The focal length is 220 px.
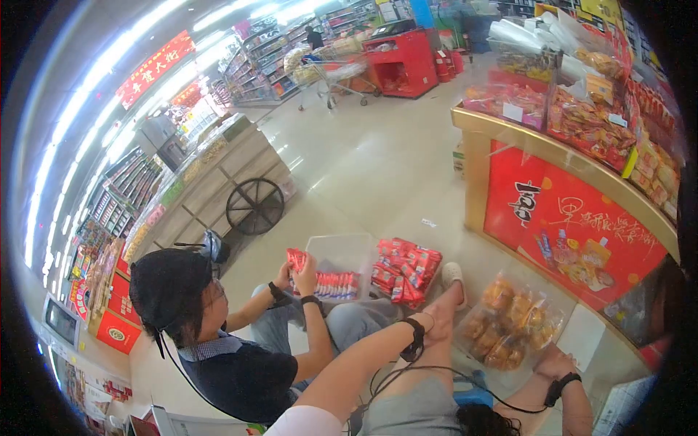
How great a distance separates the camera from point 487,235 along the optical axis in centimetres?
102.0

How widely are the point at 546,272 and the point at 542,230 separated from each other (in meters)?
0.29

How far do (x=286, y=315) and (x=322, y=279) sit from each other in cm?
23.2

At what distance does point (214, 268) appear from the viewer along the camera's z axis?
1474 millimetres

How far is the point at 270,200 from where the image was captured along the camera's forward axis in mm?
1675

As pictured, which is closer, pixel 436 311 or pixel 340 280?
pixel 436 311

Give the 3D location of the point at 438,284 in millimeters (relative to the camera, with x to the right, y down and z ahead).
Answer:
(410, 328, 1018)

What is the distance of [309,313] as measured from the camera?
0.62 metres

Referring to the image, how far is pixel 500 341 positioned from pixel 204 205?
1.81 metres

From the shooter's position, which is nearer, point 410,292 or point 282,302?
point 282,302

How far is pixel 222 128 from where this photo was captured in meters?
1.36

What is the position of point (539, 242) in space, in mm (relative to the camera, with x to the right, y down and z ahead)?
(807, 107, 726)

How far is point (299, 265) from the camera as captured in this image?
2.386 ft

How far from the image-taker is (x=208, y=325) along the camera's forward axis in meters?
0.33

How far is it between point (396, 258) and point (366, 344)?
67.4 cm

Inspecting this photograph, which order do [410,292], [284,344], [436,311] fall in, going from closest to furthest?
1. [436,311]
2. [284,344]
3. [410,292]

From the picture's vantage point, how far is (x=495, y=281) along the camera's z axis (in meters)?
0.56

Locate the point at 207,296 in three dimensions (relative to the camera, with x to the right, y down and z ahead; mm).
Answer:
(-281, 148, 339)

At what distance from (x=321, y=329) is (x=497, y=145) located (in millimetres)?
803

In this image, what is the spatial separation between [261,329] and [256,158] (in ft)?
3.91

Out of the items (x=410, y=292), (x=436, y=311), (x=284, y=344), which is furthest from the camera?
(x=410, y=292)

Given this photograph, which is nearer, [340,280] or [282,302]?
[282,302]

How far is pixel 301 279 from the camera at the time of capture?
68.7 centimetres
